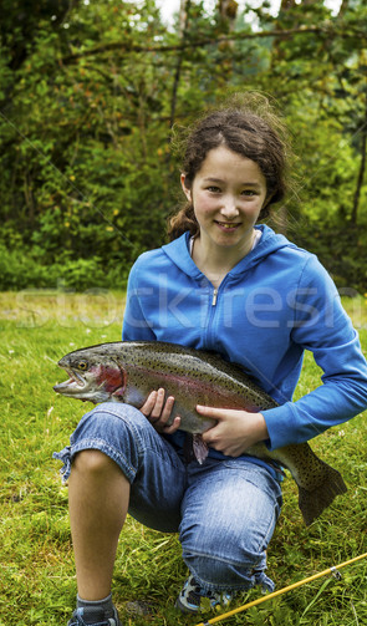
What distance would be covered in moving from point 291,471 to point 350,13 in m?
7.71

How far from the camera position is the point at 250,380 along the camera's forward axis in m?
2.17

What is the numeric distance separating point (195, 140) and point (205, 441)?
974mm

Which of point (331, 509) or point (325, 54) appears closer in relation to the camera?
point (331, 509)

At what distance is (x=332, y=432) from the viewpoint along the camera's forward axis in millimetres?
3298

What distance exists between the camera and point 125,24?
30.4 feet

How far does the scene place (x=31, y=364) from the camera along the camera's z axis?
4.21m

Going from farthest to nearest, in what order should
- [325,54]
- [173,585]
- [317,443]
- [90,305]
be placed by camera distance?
[325,54] > [90,305] > [317,443] > [173,585]

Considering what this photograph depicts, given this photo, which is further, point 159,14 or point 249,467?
point 159,14

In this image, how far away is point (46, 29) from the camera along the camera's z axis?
8.71m

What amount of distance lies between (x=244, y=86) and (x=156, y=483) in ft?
25.5

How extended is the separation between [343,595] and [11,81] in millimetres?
7813

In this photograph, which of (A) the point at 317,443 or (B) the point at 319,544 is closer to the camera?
(B) the point at 319,544

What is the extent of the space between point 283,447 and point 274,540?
0.59 meters

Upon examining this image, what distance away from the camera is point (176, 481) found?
6.85ft

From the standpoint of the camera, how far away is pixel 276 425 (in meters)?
2.01

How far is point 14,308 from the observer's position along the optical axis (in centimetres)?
666

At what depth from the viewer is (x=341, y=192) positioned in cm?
1019

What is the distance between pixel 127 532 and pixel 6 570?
467 mm

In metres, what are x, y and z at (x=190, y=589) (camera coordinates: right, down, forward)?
(0.02, 0.84, 2.11)

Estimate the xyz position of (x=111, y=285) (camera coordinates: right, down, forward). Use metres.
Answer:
(-0.89, -0.34, 8.50)

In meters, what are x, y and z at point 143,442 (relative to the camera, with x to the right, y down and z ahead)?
(-0.11, 0.36, 1.92)

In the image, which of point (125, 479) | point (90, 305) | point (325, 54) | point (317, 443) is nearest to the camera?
point (125, 479)
